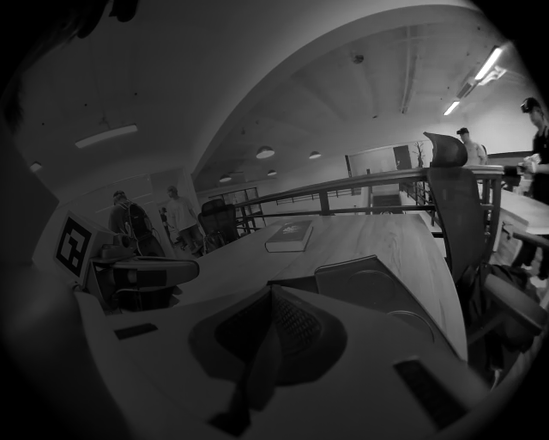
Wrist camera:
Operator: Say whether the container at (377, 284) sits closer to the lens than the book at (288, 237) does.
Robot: Yes.
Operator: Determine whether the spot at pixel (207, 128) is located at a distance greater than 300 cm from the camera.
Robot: No.
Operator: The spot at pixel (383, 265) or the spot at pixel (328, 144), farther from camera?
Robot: The spot at pixel (328, 144) is the more distant one.
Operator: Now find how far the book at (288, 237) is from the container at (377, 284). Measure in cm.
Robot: Looks like 39.5 cm.
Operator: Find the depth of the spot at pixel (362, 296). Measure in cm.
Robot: The camera is 16.3 cm from the spot at pixel (362, 296).
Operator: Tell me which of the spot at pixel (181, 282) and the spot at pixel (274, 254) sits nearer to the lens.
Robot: The spot at pixel (181, 282) is in front.
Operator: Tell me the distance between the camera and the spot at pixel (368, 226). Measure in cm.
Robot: 54.6 cm from the camera.
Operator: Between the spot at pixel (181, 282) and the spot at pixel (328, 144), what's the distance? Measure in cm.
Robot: Estimated: 633.3 cm.
